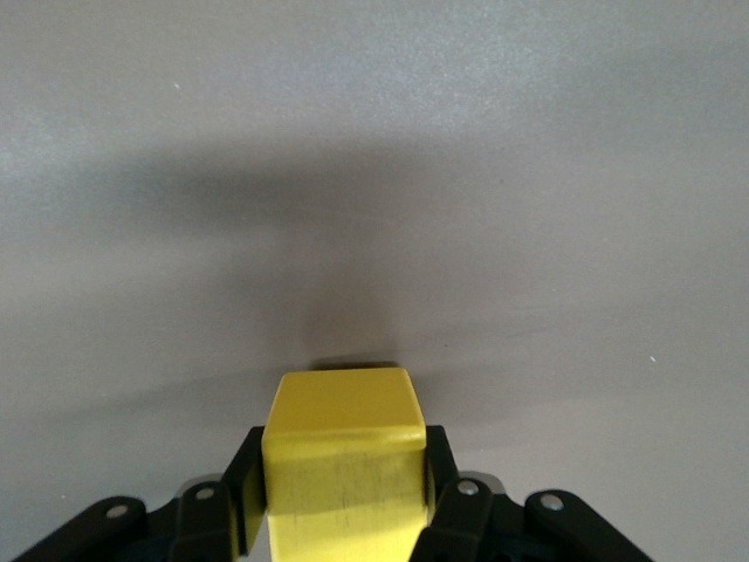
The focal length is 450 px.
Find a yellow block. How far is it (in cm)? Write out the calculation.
Position in the image: (344, 438)
Opposite edges: (265, 466), (424, 464)
Size in pixels = √((424 − 265)² + (466 − 464)²) = 159 px
Actual size ≈ 4.7 cm
Depth = focal length × actual size ÷ size in pixels = 450 × 4.7 ÷ 159 = 13.3 cm
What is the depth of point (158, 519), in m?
0.111
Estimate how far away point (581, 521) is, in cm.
9.9
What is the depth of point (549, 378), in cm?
18.9
